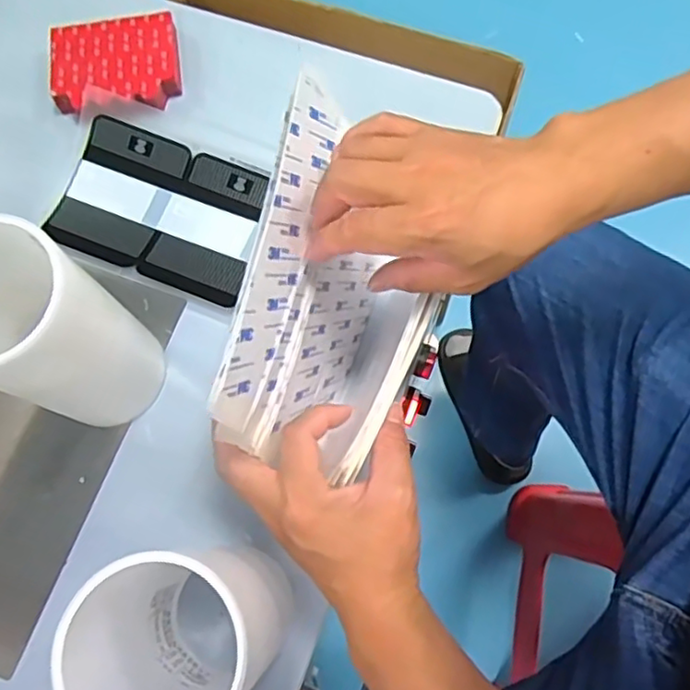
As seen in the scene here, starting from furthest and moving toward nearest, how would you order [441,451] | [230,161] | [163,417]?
[441,451] → [230,161] → [163,417]

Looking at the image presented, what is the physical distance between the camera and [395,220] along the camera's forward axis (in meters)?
0.33

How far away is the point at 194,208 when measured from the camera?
0.54 meters

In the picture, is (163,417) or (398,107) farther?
(398,107)

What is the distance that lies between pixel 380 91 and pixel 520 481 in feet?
2.19

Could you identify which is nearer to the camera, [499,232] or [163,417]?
[499,232]

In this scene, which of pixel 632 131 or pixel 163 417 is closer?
pixel 632 131

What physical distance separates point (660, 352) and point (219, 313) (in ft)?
1.11

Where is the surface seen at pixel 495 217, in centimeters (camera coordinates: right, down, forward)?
(7.6, -6.5, 32.4)

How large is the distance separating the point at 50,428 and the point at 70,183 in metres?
0.21

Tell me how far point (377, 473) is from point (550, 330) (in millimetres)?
260

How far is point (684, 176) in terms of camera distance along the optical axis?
32.0 centimetres

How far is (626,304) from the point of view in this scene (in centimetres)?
50.5

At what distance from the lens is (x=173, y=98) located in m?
0.57

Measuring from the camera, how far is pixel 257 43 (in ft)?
1.92

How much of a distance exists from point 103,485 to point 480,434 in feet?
1.88

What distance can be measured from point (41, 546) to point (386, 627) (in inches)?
11.08

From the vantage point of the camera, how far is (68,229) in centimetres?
53.3

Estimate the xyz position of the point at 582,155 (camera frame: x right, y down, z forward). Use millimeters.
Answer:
(121, -97, 327)

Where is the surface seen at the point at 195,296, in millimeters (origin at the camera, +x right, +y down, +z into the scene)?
(-120, -39, 511)

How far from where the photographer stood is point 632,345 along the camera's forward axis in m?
0.50

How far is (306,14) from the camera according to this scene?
86.8 cm

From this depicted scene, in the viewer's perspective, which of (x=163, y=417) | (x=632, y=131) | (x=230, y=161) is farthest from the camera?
(x=230, y=161)
